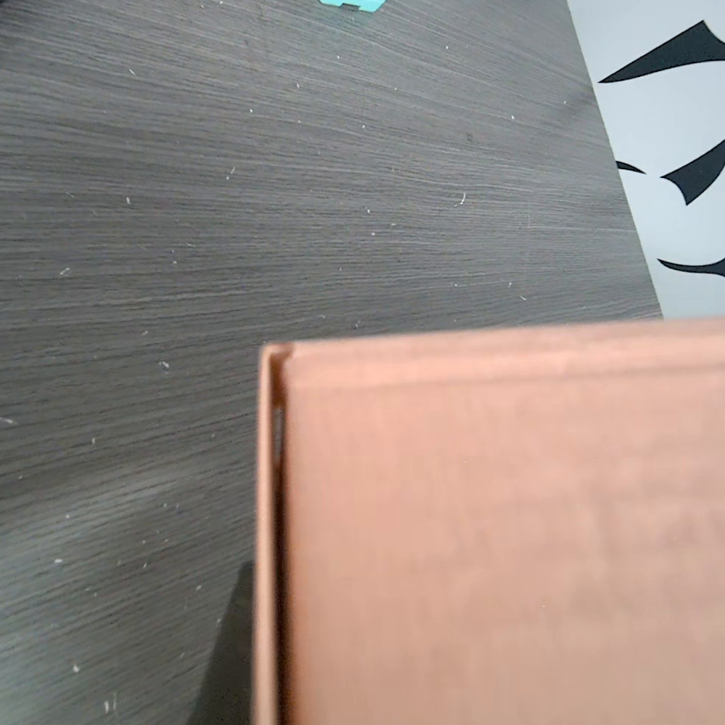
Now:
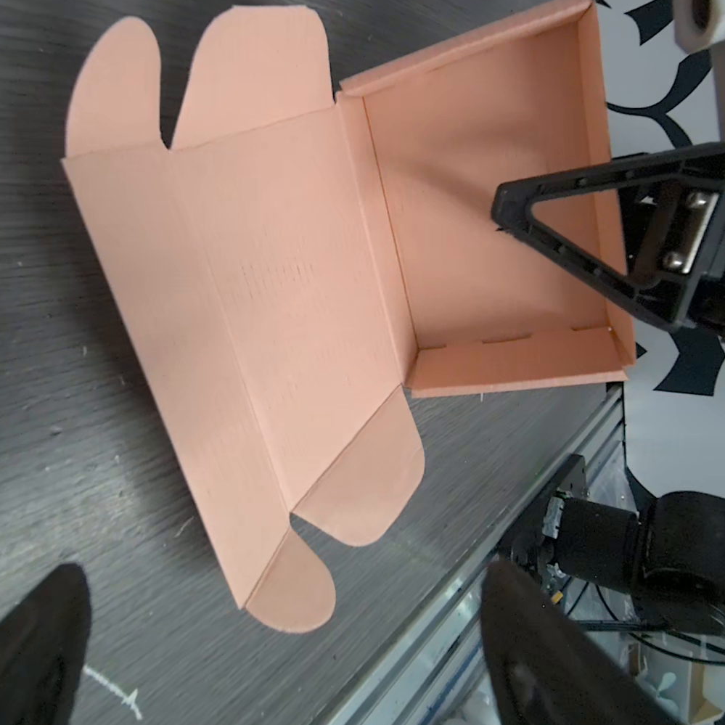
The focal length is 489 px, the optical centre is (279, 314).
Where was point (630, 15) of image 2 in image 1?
[667, 178]
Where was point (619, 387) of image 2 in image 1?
out of view
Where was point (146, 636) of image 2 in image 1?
out of view
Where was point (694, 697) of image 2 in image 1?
out of view
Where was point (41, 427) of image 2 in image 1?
out of view
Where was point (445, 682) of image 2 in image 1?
out of view
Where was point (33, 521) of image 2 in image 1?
out of view
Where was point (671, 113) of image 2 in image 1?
out of view
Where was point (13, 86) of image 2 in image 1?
out of view
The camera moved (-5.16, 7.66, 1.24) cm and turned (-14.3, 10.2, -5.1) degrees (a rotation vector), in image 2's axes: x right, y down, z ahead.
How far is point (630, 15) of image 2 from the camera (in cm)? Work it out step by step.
In image 1: (667, 178)
Lens distortion: small, but non-square pixels can throw off triangulation
Estimated depth ≈ 59.7 cm
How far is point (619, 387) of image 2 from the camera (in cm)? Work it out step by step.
In image 1: out of view, so can't triangulate
Estimated depth ≈ 65.5 cm
